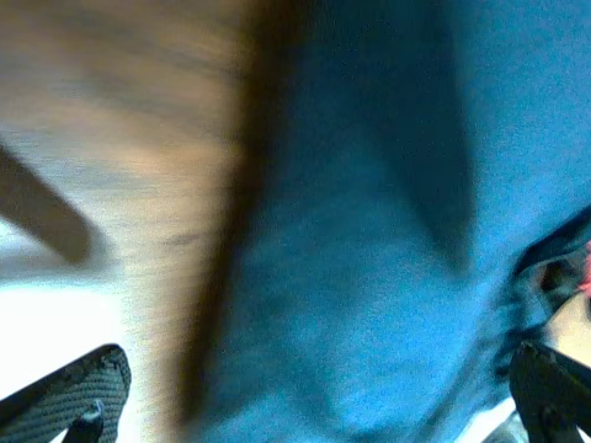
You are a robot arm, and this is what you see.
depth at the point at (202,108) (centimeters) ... 11.2
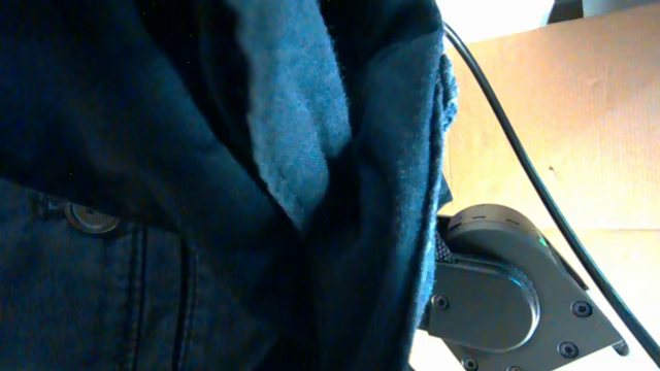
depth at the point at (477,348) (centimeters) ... 13.5
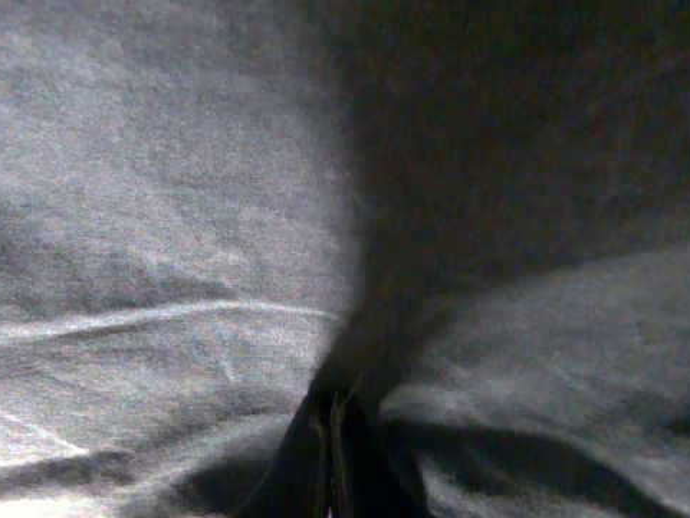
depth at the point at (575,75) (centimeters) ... 6.9
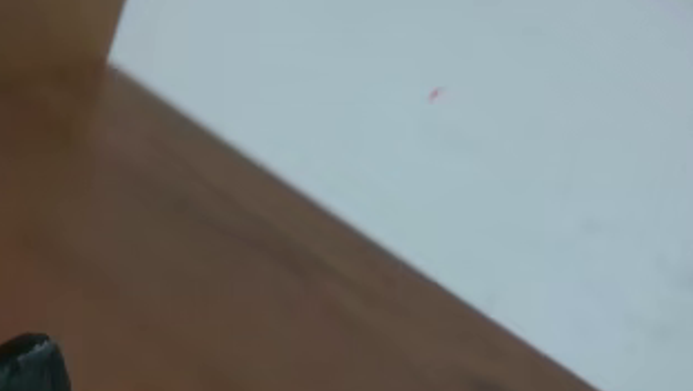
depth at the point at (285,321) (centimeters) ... 60.1
